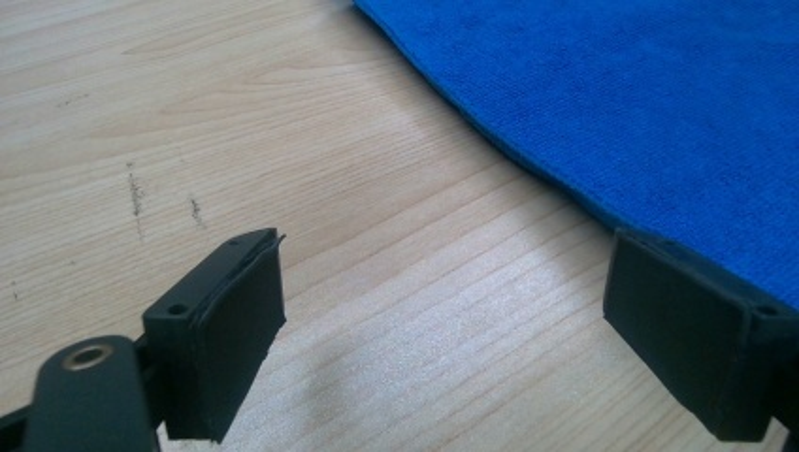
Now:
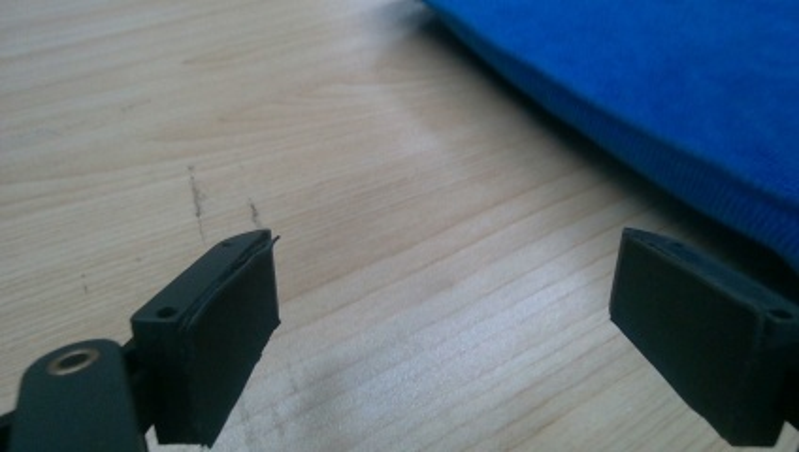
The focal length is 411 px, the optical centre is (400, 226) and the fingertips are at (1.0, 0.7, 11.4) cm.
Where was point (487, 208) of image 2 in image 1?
[435, 192]
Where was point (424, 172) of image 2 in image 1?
[372, 157]
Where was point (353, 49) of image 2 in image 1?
[303, 31]
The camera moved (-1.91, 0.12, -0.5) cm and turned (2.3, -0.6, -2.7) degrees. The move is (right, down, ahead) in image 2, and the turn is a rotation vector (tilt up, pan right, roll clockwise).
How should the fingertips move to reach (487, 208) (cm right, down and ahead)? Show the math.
In image 1: (435, 192)
Lens distortion: small
Corrected for the turn = (435, 192) rotated by (-2.3, 0.6, 2.7) degrees = (440, 210)
Disparity in x = 440 - 487 = -47 px
Pixels from centre = 440 - 400 = 40 px
Depth = (focal length * move right - pixels from centre * move ahead) / disparity = (411 * (-1.91) - 40 * (-0.5)) / (-47) = (-785.01 - (-20)) / (-47) = -765.01 / (-47) = 16.3 cm
Right of the camera = (x - centre x) * depth / focal length = (487 - 400) * 16.3 / 411 = 3.5 cm
Down from the camera = (y - centre y) * depth / focal length = (208 - 226) * 16.3 / 411 = -0.7 cm
Offset = (right, down, depth) - fingertips = (3.5, -0.7, 16.3) - (1.0, 0.7, 11.4) = (2.5, -1.4, 4.9) cm
Between the fingers? no
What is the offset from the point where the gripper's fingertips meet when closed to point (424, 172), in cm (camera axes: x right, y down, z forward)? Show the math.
In image 1: (372, 157)
Lens distortion: small
Corrected for the turn = (372, 157) rotated by (-2.3, 0.6, 2.7) degrees = (379, 173)
Disparity in x = 379 - 424 = -45 px
Pixels from centre = 379 - 400 = -21 px
Depth = (focal length * move right - pixels from centre * move ahead) / disparity = (411 * (-1.91) - (-21) * (-0.5)) / (-45) = (-785.01 - 10.5) / (-45) = -795.51 / (-45) = 17.7 cm
Right of the camera = (x - centre x) * depth / focal length = (424 - 400) * 17.7 / 411 = 1.0 cm
Down from the camera = (y - centre y) * depth / focal length = (172 - 226) * 17.7 / 411 = -2.3 cm
Offset = (right, down, depth) - fingertips = (1.0, -2.3, 17.7) - (1.0, 0.7, 11.4) = (0.0, -3.0, 6.3) cm
Between the fingers? no
